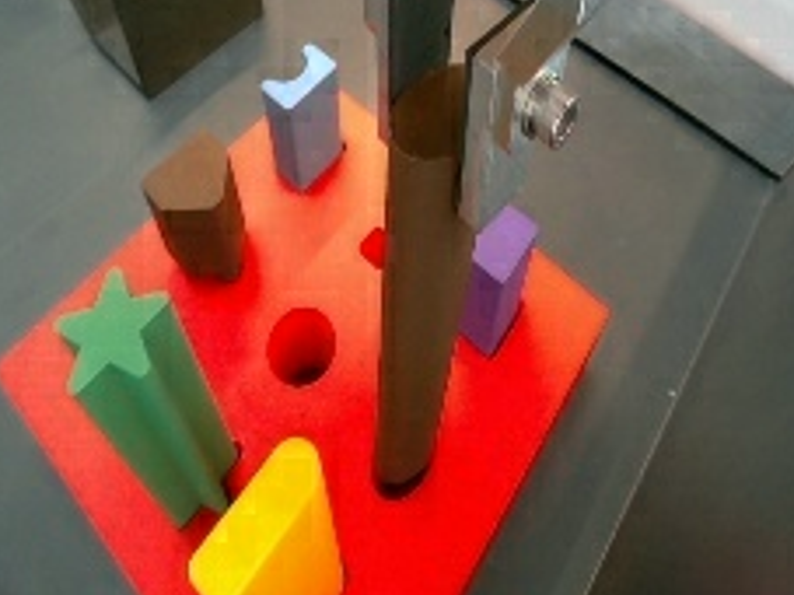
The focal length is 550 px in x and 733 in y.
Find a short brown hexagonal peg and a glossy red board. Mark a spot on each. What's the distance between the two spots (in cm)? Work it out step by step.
Short brown hexagonal peg: pixel (190, 194), depth ≈ 26.3 cm
Glossy red board: pixel (410, 558), depth ≈ 24.2 cm
Gap across the image ≈ 16.3 cm
Depth gap = 26.3 − 24.2 = 2.1 cm
Straight-line distance = √(gap across the image² + depth gap²) = √(16.3² + 2.1²) = 16.4 cm
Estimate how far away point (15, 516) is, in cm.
29.0
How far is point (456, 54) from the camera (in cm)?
47.1
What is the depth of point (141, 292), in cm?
29.6
